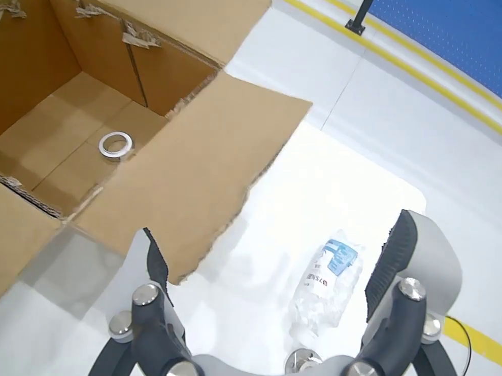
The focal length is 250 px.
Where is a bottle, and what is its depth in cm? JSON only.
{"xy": [329, 284], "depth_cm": 33.8}
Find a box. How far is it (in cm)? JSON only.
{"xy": [249, 137], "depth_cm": 25.0}
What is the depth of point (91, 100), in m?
0.406
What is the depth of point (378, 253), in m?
0.427
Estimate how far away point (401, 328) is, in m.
0.068
